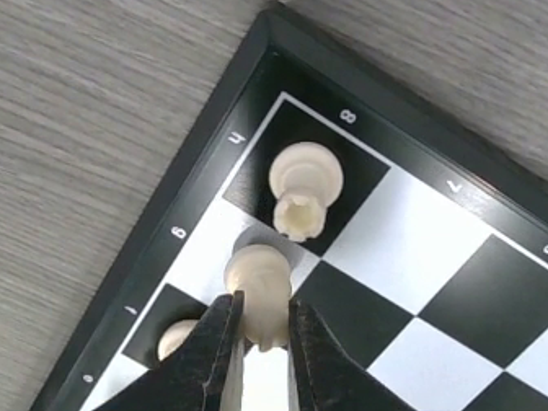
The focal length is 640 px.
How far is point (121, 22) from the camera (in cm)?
16.5
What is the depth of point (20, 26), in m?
0.17
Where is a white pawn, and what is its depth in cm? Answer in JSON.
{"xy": [304, 170], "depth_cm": 15.2}
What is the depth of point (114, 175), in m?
0.19
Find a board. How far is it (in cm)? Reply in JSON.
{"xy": [472, 287], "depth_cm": 17.1}
